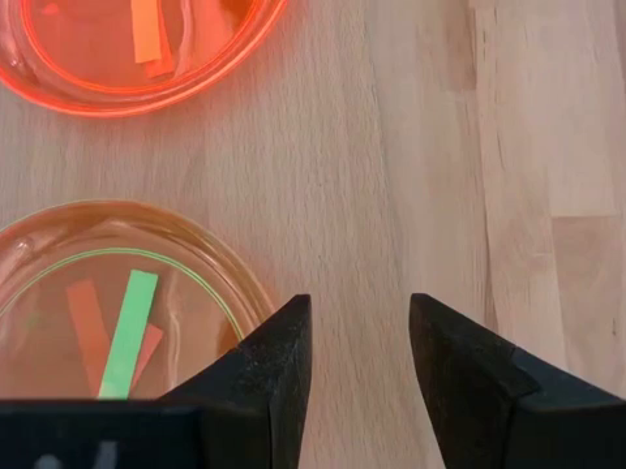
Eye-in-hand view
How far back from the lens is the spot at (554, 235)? 30.1 centimetres
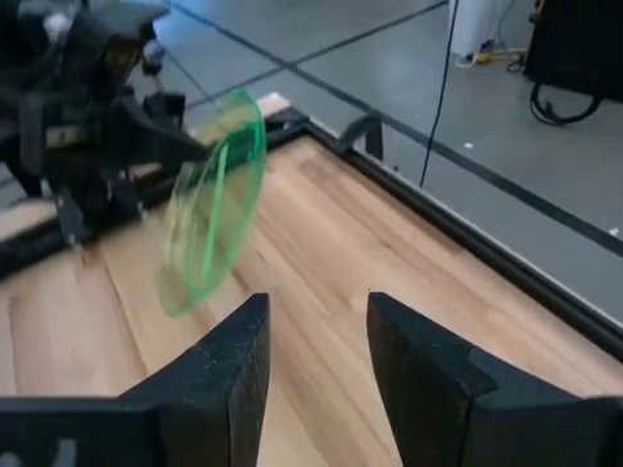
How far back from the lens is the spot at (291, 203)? 62.6 centimetres
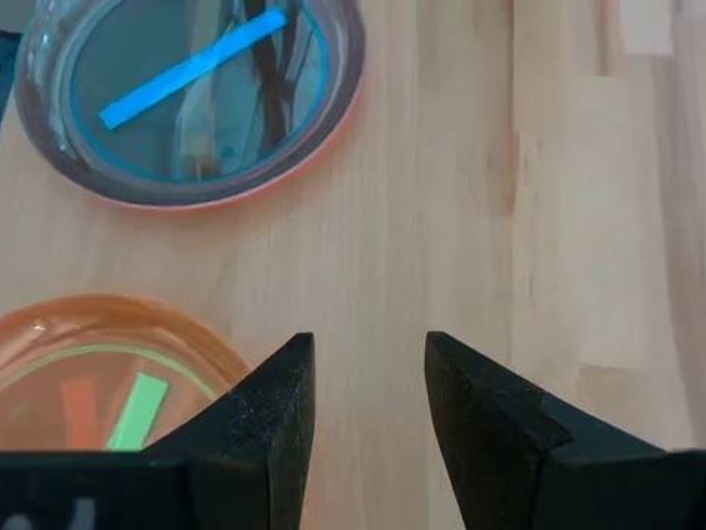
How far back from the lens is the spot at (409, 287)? 18.9 centimetres
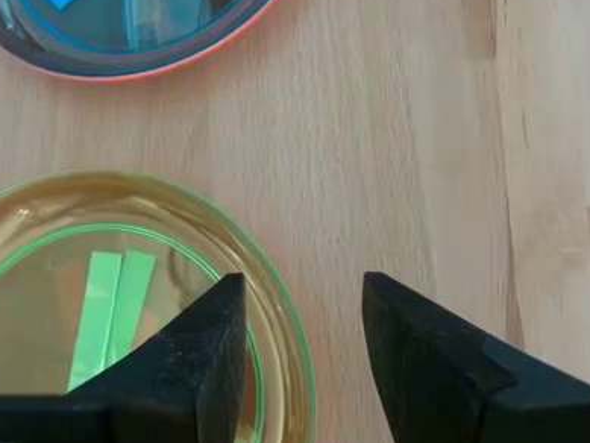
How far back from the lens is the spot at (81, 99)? 19.4 centimetres
